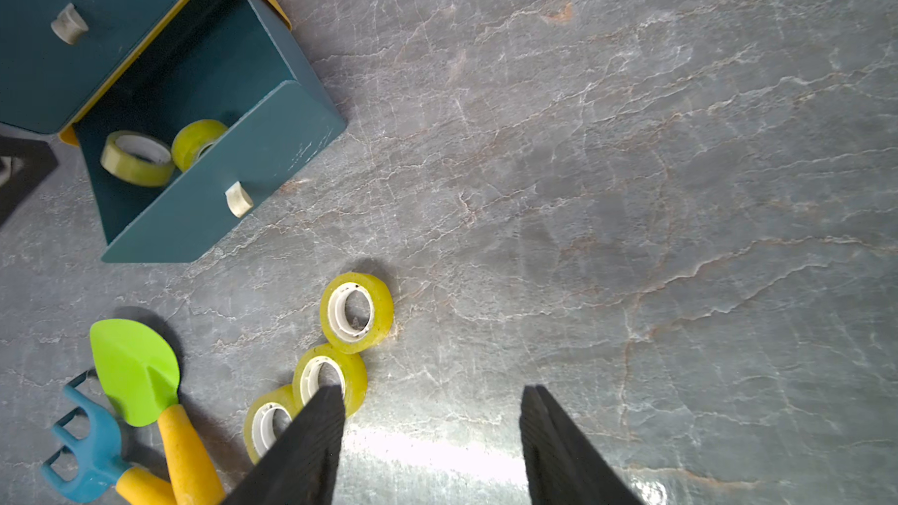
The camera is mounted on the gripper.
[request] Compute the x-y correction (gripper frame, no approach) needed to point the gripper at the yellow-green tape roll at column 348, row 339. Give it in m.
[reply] Shift 0.053 metres to the left and 0.076 metres down.
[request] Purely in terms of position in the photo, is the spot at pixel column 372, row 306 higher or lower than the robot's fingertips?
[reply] The spot at pixel column 372, row 306 is higher in the photo.
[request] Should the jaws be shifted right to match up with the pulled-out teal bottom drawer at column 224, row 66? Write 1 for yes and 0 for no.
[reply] 0
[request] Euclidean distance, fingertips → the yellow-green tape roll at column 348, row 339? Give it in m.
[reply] I'd put it at 0.137 metres.
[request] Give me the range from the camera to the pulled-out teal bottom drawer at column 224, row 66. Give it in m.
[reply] Roughly 0.314 metres from the viewpoint.
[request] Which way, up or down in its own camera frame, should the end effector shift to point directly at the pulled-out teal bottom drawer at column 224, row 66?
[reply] Up in the wrist-cam view.
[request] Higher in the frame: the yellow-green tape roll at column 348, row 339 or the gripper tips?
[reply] In the frame, the yellow-green tape roll at column 348, row 339 appears higher than the gripper tips.
